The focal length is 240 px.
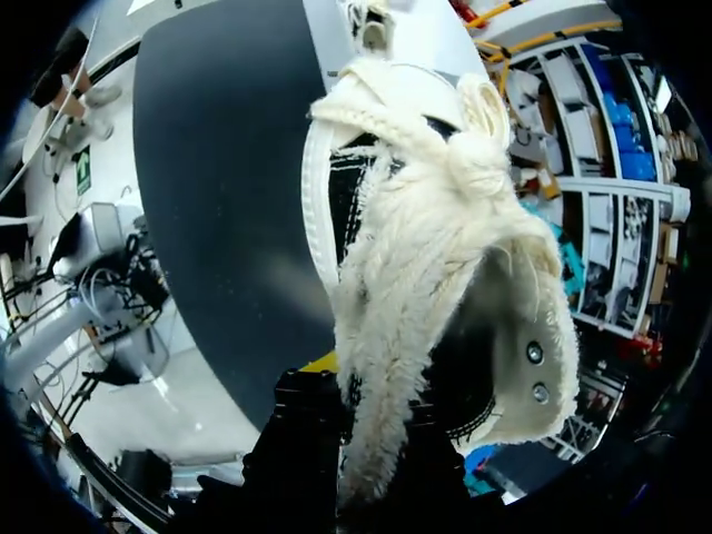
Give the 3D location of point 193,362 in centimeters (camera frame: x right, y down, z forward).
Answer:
(-87.9, 52.9, 96.5)

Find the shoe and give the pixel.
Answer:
[433,245]

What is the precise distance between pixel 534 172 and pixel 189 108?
195.7 centimetres

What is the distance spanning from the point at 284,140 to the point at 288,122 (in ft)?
0.114

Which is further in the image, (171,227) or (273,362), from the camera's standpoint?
(273,362)

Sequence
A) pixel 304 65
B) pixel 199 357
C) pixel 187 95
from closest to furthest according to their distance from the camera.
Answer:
pixel 187 95 < pixel 304 65 < pixel 199 357

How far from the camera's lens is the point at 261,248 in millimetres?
354

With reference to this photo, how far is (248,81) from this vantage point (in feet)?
0.943

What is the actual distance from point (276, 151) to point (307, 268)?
202 millimetres

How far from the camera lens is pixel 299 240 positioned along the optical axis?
37.6cm

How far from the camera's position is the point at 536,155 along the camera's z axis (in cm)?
117.3

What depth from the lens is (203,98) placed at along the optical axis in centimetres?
26.4

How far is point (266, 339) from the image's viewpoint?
37.9cm

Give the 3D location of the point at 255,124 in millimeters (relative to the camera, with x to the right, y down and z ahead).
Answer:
(-166, -230, 313)

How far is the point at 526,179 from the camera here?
4.385 feet

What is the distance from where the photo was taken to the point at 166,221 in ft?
0.933

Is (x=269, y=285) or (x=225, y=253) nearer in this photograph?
(x=225, y=253)

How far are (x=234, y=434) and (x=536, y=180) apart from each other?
2796 millimetres
